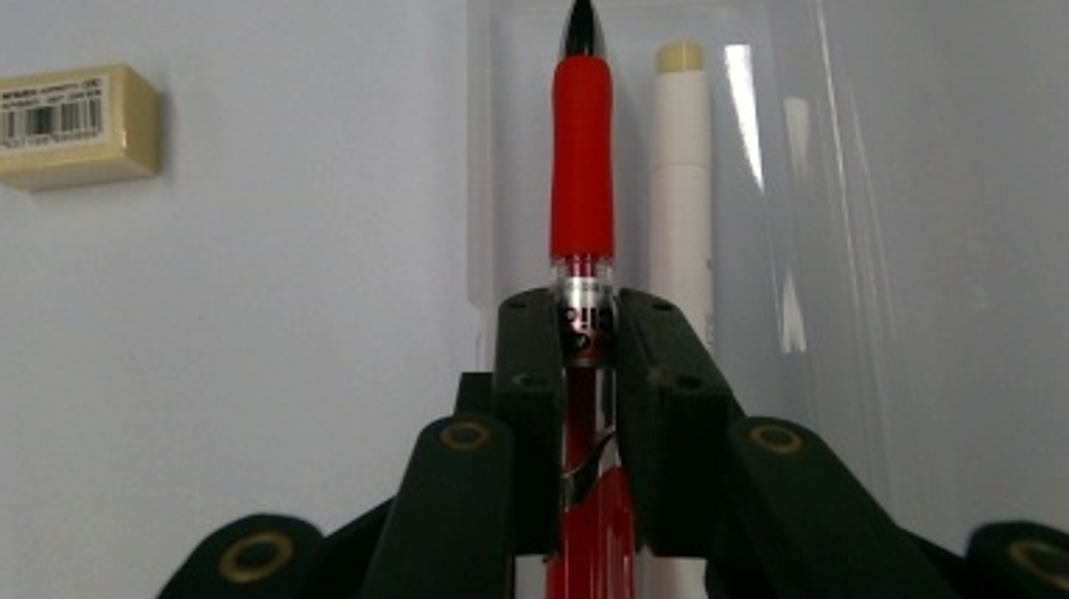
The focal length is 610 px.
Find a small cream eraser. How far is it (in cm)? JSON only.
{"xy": [68, 121], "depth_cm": 13.3}
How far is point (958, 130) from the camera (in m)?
0.135
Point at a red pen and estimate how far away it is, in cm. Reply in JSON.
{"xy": [591, 578], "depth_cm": 8.5}
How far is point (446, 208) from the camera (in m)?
0.138
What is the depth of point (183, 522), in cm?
12.8
